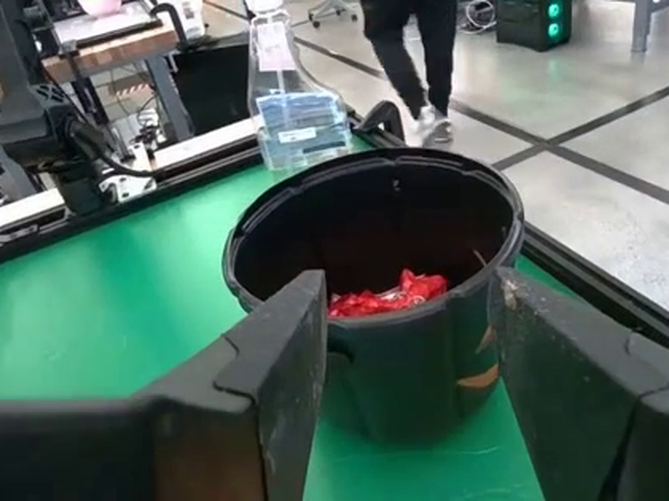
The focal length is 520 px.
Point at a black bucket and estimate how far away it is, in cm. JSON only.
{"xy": [384, 212], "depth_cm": 39.5}
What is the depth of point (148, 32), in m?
1.863
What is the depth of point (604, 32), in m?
3.310
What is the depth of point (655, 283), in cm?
150.3
